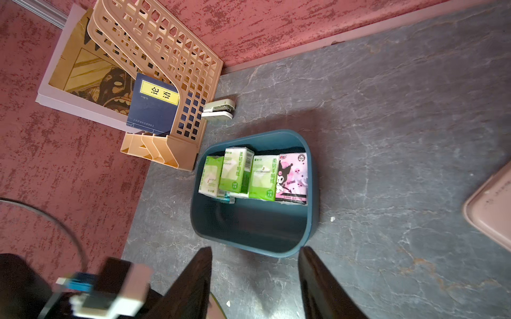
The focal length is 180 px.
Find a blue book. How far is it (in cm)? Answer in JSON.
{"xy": [155, 100], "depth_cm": 47.4}
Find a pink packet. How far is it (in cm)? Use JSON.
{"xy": [291, 175], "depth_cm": 27.3}
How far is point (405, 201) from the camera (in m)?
0.21
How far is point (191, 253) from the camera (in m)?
0.42
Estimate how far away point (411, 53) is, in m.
0.25
